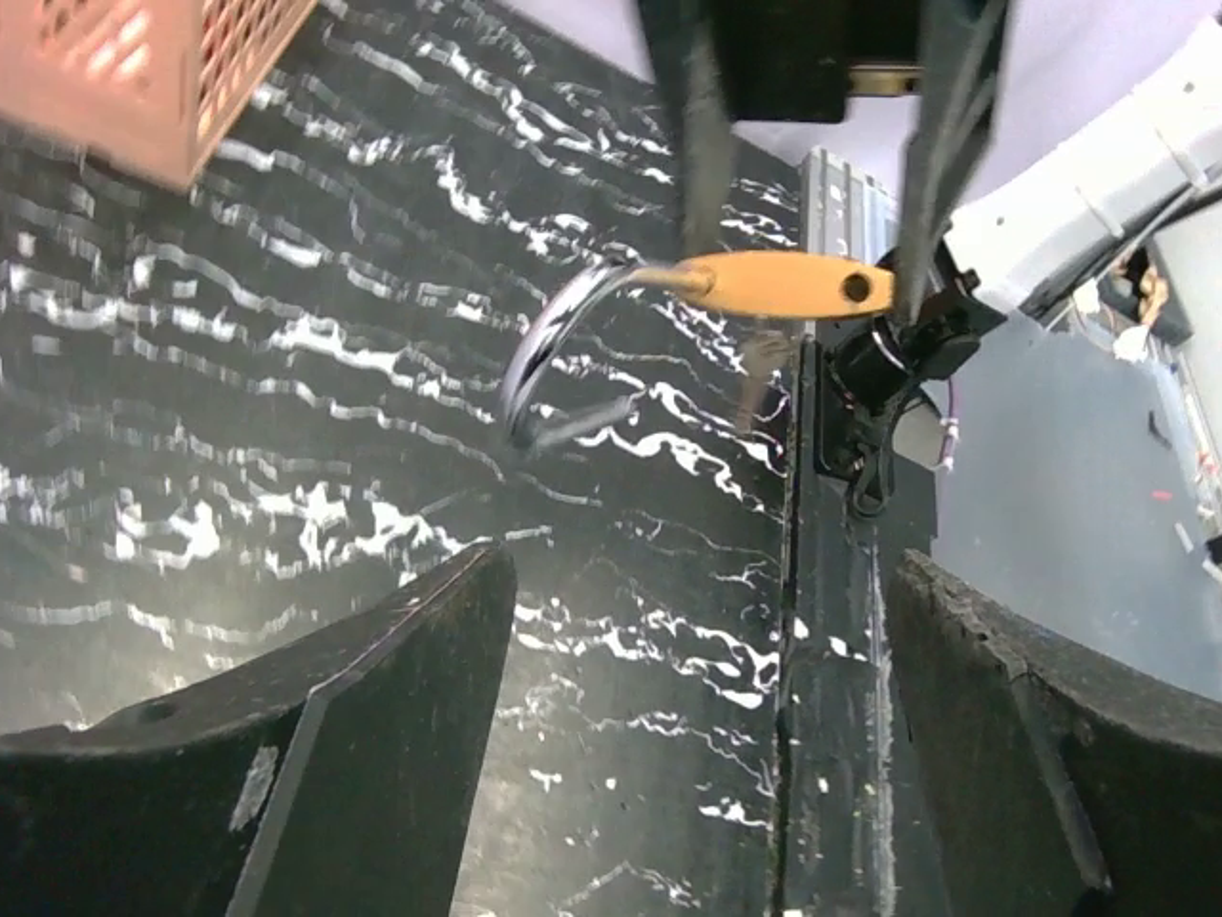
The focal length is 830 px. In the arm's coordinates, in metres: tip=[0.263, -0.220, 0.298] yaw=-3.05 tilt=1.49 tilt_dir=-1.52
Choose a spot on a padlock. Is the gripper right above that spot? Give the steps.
Padlock: at (791, 285)
Where the gripper would land: (366, 829)
Error right in the picture ≈ 0.028 m
Error up in the picture ≈ 0.088 m
Picture right, in the arm's axes = (cos(yaw), sin(yaw)) = (cos(-3.05), sin(-3.05)) = (-0.996, -0.091)
Picture up, in the arm's axes = (-sin(yaw), cos(yaw)) = (0.091, -0.996)
Move = error right × picture right + error up × picture up = 0.028 × (-0.996, -0.091) + 0.088 × (0.091, -0.996) = (-0.020, -0.090) m
Goal = tip + move = (0.263, -0.220) + (-0.020, -0.090) = (0.243, -0.310) m
Length of the move = √((-0.020)² + (-0.090)²) = 0.092 m
Lined up (within 0.02 m)? 0.092 ≥ 0.02, so no
